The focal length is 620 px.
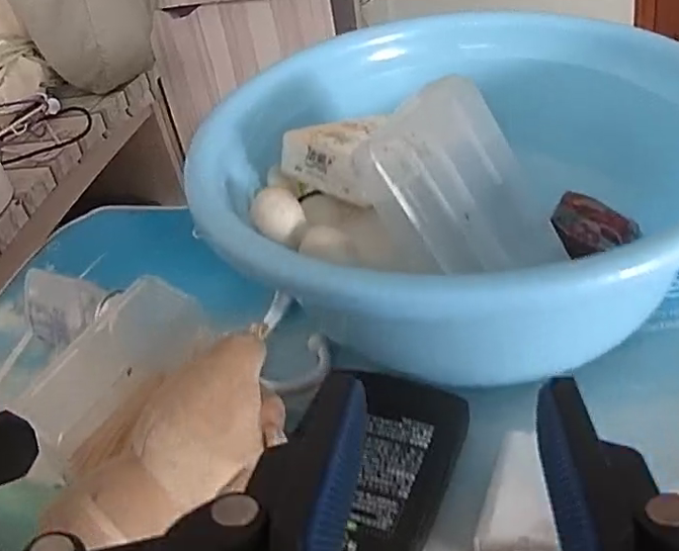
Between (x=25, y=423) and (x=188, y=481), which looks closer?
(x=25, y=423)

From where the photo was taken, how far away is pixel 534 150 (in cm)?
33.7

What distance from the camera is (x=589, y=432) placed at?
0.095 meters

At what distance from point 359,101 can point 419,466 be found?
0.712 ft

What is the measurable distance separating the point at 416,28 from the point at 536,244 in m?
0.170

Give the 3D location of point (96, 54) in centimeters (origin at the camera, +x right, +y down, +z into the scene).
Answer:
(-40.0, -33.9, 89.6)

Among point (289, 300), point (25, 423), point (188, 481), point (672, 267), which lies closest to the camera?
point (25, 423)

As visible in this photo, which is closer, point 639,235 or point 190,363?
point 190,363

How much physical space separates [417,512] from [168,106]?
3.472ft

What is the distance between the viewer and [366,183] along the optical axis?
22.0cm

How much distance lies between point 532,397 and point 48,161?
78.6 centimetres

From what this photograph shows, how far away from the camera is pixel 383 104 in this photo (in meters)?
0.351

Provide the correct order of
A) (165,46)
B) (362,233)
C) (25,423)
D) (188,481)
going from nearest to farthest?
(25,423)
(188,481)
(362,233)
(165,46)

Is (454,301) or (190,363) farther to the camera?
(190,363)

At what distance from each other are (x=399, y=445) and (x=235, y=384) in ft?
0.198

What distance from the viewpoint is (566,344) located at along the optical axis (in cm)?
21.4

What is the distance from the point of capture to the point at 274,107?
31.1 centimetres

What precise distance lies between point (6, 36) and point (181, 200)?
1.568ft

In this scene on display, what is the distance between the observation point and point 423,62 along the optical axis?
34.5 centimetres

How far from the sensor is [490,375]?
22.7cm

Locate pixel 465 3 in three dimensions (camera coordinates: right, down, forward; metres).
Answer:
(0.322, -0.728, 1.524)

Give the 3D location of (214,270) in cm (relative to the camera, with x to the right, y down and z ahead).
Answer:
(-7.3, -0.2, 35.4)

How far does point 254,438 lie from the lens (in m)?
0.212
